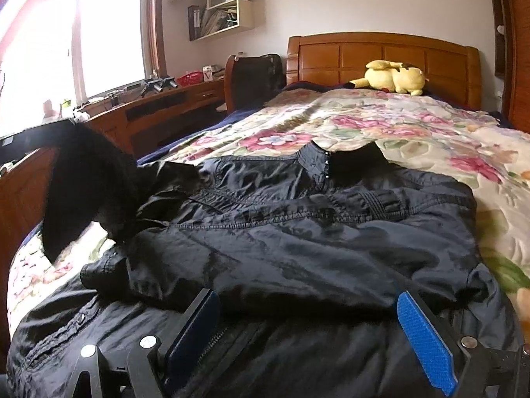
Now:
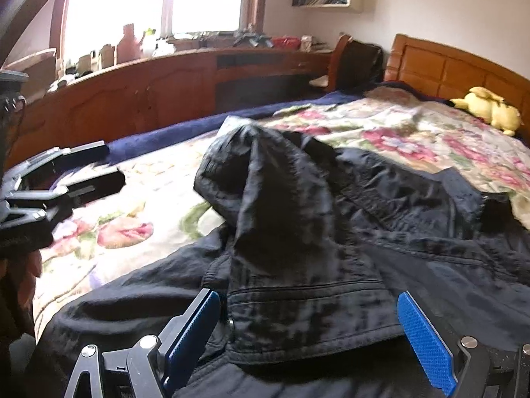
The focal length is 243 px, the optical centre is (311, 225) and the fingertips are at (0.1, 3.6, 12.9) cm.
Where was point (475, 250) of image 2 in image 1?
[300, 204]
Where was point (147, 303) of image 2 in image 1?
[59, 303]
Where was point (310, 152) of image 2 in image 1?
[163, 175]
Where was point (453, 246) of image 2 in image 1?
[274, 208]
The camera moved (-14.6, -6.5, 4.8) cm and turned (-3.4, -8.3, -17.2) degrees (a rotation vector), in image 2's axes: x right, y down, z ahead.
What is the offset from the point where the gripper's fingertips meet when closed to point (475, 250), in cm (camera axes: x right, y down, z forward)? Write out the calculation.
Match in image 1: (300, 204)
Lens distortion: too large to triangulate
Depth ≈ 23.1 cm
Right of the camera ≈ 18.8 cm
Down from the camera ≈ 2.8 cm
Offset = (right, down, depth) - fingertips = (18.8, 2.8, 23.1) - (0.1, 3.6, 12.9) = (18.7, -0.8, 10.2) cm
Between the fingers? no
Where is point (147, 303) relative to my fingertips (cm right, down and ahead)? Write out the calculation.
Match in image 1: (59, 303)
Lens distortion: too large to triangulate
Depth ≈ 14.3 cm
Right of the camera ≈ -12.1 cm
Down from the camera ≈ 5.8 cm
Offset = (right, down, depth) - fingertips = (-12.1, 5.8, 14.3) - (0.1, 3.6, 12.9) = (-12.2, 2.2, 1.4) cm
Between the fingers? no
